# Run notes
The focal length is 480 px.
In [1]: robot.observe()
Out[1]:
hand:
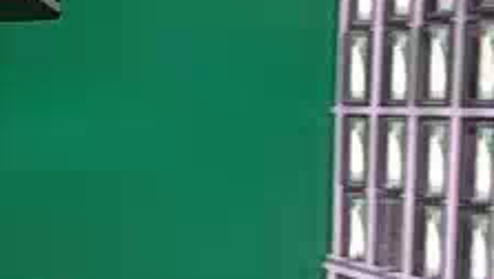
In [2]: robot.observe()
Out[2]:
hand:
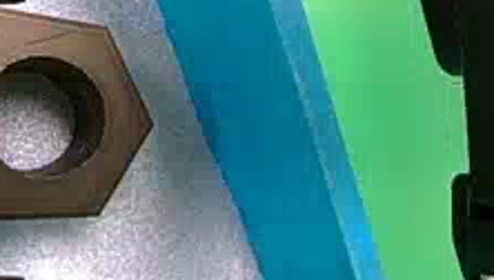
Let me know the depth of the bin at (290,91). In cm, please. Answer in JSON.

{"estimate_cm": 23.5}

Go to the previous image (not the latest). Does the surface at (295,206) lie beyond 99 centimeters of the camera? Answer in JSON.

{"estimate": false}

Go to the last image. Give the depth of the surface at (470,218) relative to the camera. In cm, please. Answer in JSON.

{"estimate_cm": 11.3}

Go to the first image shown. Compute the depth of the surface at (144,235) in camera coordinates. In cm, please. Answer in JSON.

{"estimate_cm": 39.4}

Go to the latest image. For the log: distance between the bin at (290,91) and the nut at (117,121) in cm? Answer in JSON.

{"estimate_cm": 8.3}

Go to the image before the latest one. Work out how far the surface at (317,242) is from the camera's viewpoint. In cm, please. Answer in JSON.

{"estimate_cm": 50.8}

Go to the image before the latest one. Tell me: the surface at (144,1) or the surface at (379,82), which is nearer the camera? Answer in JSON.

{"estimate": "surface at (144,1)"}

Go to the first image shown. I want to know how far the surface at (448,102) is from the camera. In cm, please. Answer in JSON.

{"estimate_cm": 41.3}

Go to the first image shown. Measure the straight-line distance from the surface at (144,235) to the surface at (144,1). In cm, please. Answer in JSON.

{"estimate_cm": 18.7}

